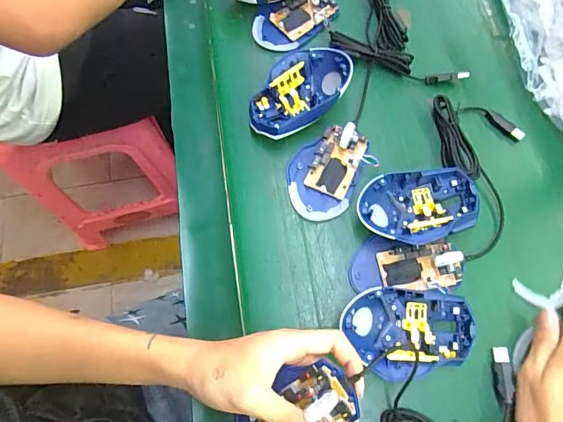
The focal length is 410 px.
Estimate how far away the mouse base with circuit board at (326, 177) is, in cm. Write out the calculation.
Edge pixels: (290, 200), (368, 144)
Real size ~ 10.1 cm
Size in pixels = sqrt((368 - 290)**2 + (200 - 144)**2) = 96 px
Depth = focal length * real size / size in pixels = 410 * 10.1 / 96 = 43.1 cm
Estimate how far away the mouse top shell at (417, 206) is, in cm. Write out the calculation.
Edge pixels: (356, 212), (479, 200)
Real size ~ 12.3 cm
Size in pixels = sqrt((479 - 356)**2 + (212 - 200)**2) = 124 px
Depth = focal length * real size / size in pixels = 410 * 12.3 / 124 = 40.7 cm
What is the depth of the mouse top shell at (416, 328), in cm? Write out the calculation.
Edge pixels: (340, 328), (476, 328)
Real size ~ 12.1 cm
Size in pixels = 476 - 340 = 136 px
Depth = focal length * real size / size in pixels = 410 * 12.1 / 136 = 36.5 cm
